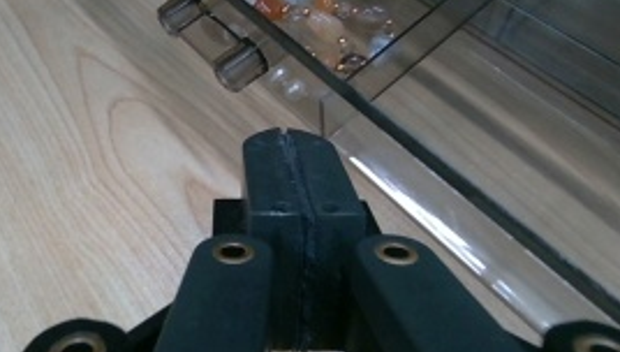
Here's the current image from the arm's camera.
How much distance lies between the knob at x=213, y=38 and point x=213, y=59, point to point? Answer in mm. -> It comes to 6 millimetres.
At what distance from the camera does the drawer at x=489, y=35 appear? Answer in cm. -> About 18.0 centimetres.
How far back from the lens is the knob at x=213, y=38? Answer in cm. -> I'd estimate 12.1 centimetres.
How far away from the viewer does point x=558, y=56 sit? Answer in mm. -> 175 millimetres from the camera.
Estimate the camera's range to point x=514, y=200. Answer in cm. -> I'd say 15.1 centimetres.
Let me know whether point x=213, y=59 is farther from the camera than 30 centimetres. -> No
